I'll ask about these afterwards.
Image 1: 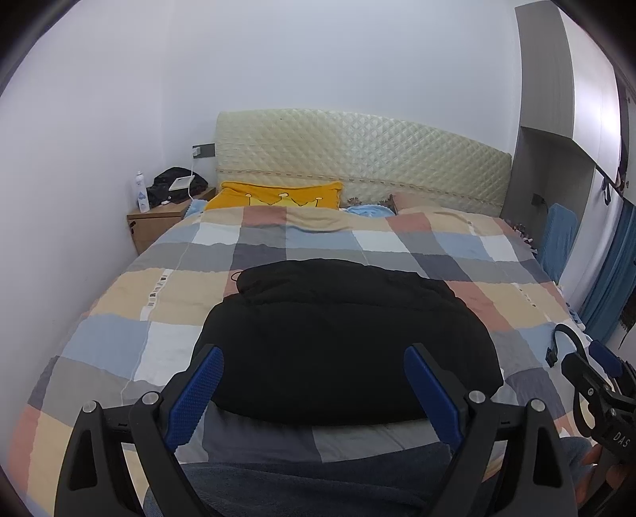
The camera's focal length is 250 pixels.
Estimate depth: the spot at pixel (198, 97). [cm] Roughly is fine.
Along the camera's viewing axis, the spot at pixel (198, 97) is 104 cm out.

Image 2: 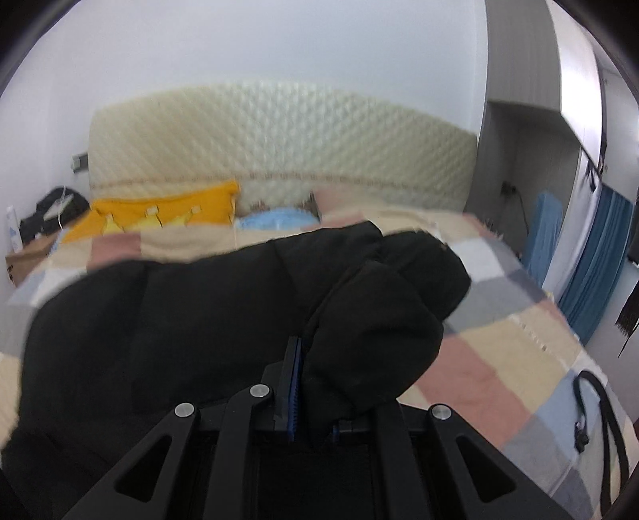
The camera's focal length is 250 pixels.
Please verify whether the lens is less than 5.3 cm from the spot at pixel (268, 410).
Nope

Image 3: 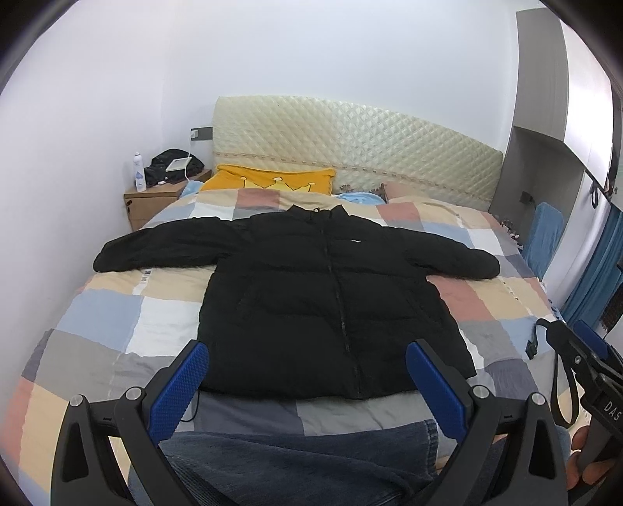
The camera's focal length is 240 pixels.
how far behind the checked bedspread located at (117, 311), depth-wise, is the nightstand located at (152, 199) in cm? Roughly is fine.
Seen from the camera, the nightstand located at (152, 199) lies further off than the checked bedspread located at (117, 311) by about 61 cm.

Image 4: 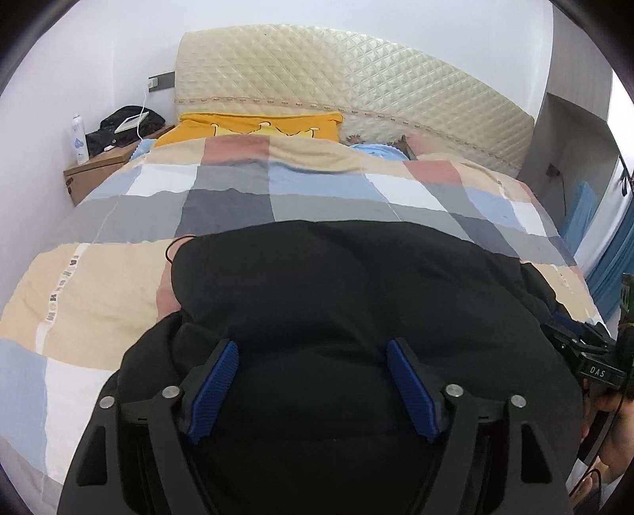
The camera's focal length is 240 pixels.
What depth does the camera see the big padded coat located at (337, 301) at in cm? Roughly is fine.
From the viewpoint of this photo, the big padded coat located at (337, 301) is 13 cm away.

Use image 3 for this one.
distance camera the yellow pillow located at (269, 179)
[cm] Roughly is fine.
From the lens, the yellow pillow located at (269, 179) is about 107 cm away.

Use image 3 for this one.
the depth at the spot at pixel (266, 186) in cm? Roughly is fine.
From where the picture was taken, the spot at pixel (266, 186) is about 102 cm away.

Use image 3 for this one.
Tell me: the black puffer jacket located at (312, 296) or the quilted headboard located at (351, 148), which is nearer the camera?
Between the black puffer jacket located at (312, 296) and the quilted headboard located at (351, 148), the lens is nearest to the black puffer jacket.

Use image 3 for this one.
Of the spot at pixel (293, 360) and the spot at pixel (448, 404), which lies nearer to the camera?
Measured from the camera, the closer of the spot at pixel (293, 360) and the spot at pixel (448, 404) is the spot at pixel (448, 404).

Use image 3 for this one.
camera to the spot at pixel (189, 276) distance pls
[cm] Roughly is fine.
Relative to the camera, the spot at pixel (189, 276) sits at a depth of 56 cm.

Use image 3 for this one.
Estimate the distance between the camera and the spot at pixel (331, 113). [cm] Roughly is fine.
The depth of the spot at pixel (331, 113) is 103 cm.

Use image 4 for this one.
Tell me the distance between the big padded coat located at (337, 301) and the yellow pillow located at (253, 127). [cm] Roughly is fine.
The vector from the big padded coat located at (337, 301) to the yellow pillow located at (253, 127) has a length of 74 cm.

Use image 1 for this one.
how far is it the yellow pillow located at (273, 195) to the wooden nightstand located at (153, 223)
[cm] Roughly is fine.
The direct distance between the yellow pillow located at (273, 195) and the wooden nightstand located at (153, 223) works out to 67 cm.

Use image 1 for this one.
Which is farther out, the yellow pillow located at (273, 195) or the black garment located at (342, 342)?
Seen from the camera, of the yellow pillow located at (273, 195) and the black garment located at (342, 342) the further one is the yellow pillow.

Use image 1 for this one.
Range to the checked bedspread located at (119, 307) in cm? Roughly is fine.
The checked bedspread located at (119, 307) appears at a camera distance of 50 cm.

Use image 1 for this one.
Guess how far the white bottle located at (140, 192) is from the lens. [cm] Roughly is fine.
Seen from the camera, the white bottle located at (140, 192) lies at a depth of 98 cm.

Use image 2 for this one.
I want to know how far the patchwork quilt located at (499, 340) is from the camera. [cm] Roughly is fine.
As far as I can tell, the patchwork quilt located at (499, 340) is 41 cm from the camera.

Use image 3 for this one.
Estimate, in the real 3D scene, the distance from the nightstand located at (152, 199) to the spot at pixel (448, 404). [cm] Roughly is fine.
Going straight from the nightstand located at (152, 199) to the spot at pixel (448, 404) covers 138 cm.

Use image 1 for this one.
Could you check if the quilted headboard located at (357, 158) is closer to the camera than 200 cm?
Yep

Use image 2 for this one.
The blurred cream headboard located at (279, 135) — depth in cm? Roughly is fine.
The camera sees the blurred cream headboard located at (279, 135) at a depth of 76 cm.

